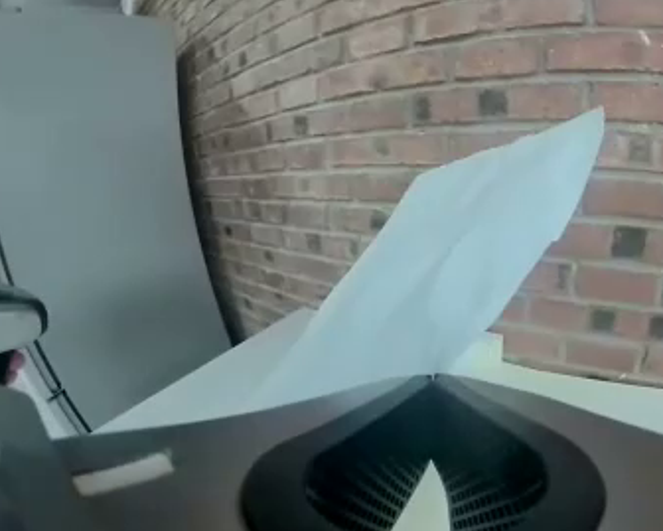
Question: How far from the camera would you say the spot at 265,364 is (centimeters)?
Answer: about 57.8cm

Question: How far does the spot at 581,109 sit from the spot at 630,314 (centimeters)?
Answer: about 28.6cm

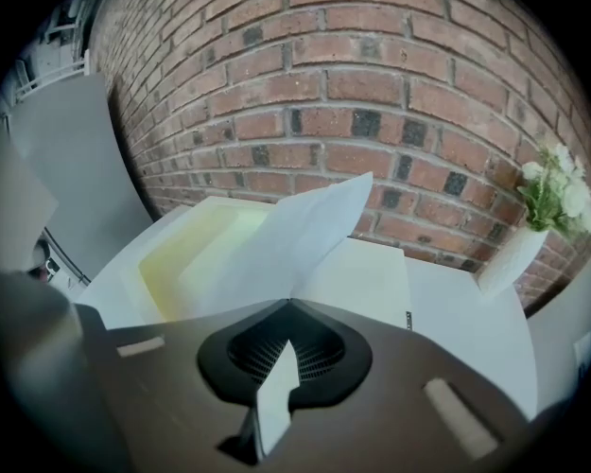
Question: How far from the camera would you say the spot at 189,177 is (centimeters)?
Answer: about 37.8cm

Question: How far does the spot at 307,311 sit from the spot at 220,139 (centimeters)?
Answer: about 36.7cm

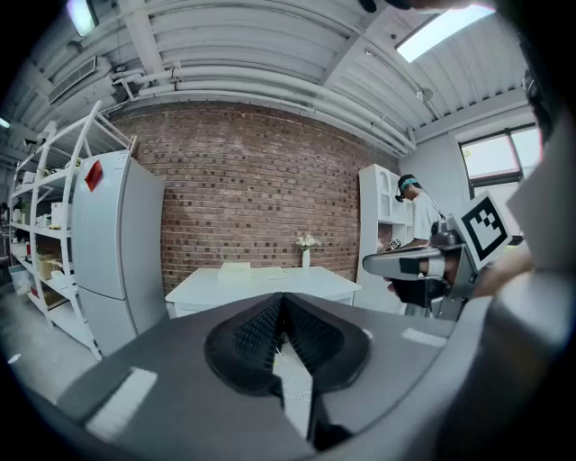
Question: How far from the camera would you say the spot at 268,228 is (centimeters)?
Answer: about 129.9cm

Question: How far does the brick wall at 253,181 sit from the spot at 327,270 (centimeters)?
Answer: about 113.0cm

